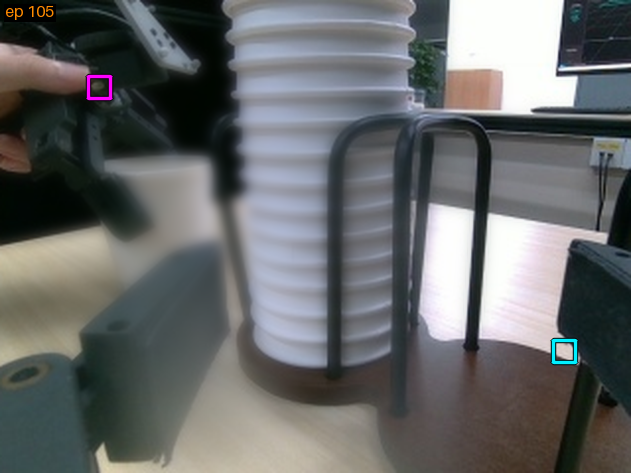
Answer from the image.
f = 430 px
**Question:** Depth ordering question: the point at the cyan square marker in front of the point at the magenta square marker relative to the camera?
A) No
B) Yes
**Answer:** B

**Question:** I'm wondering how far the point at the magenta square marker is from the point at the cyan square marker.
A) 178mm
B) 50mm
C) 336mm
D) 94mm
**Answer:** C

